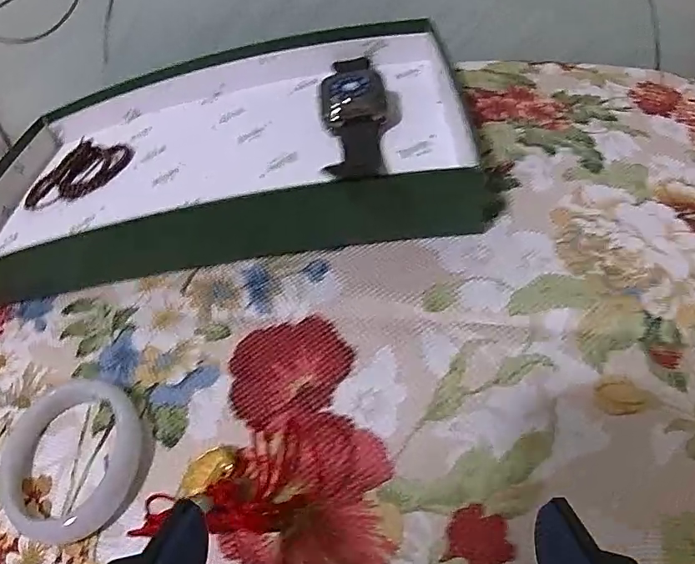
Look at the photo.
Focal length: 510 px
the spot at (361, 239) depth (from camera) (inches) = 8.6
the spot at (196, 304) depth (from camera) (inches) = 8.4
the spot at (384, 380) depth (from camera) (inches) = 6.7
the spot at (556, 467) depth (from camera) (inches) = 5.4
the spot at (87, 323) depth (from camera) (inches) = 8.7
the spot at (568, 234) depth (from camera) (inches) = 8.2
